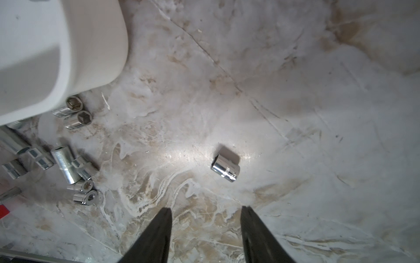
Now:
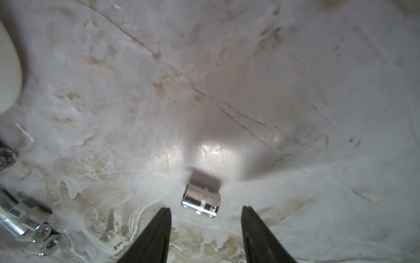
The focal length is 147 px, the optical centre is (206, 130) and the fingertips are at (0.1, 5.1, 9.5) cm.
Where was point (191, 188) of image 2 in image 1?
[220, 158]
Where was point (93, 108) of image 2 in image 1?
[163, 91]
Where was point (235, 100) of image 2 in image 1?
[262, 98]
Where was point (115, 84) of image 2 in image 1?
[183, 77]
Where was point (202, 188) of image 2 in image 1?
[227, 159]
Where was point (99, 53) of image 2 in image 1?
[179, 55]
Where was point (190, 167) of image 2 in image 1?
[220, 143]
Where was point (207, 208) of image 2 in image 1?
[230, 174]
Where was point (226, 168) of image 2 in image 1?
[246, 147]
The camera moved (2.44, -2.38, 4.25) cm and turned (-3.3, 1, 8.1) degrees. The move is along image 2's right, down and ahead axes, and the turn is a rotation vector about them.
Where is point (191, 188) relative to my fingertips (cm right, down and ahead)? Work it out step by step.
Same point in image 1: (220, 158)
Lens distortion: small
Corrected for the turn = (220, 158) rotated by (3.3, -1, -8.1) degrees = (220, 147)
Shift in y = 147 - 188 = -41 px
Pixels from centre = 147 - 130 = 17 px
Depth = (focal length * move down - pixels from centre * move ahead) / shift = (147 * (-2.38) - 17 * 4.25) / (-41) = (-349.86 - 72.25) / (-41) = -422.11 / (-41) = 10.3 cm
Right of the camera ≈ -1.1 cm
Down from the camera ≈ 3.8 cm
From the fingertips = (right, down, depth) - fingertips = (-1.1, 3.8, 10.3) - (0.1, 5.1, 9.5) = (-1.2, -1.3, 0.8) cm
Is that point where the fingertips would close? maybe
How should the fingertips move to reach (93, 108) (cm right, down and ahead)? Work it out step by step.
Same point in image 1: (163, 91)
Lens distortion: small
Corrected for the turn = (163, 91) rotated by (3.3, -1, -8.1) degrees = (154, 88)
Shift in x = 154 - 93 = 61 px
Pixels from centre = 154 - 206 = -52 px
Depth = (focal length * move right - pixels from centre * move ahead) / shift = (147 * 2.44 - (-52) * 4.25) / 61 = (358.68 - (-221)) / 61 = 579.68 / 61 = 9.5 cm
Right of the camera = (x - centre x) * depth / focal length = (93 - 206) * 9.5 / 147 = -7.3 cm
Down from the camera = (y - centre y) * depth / focal length = (108 - 130) * 9.5 / 147 = -1.4 cm
From the fingertips = (right, down, depth) - fingertips = (-7.3, -1.4, 9.5) - (0.1, 5.1, 9.5) = (-7.4, -6.5, 0.0) cm
Is that point where the fingertips would close? no
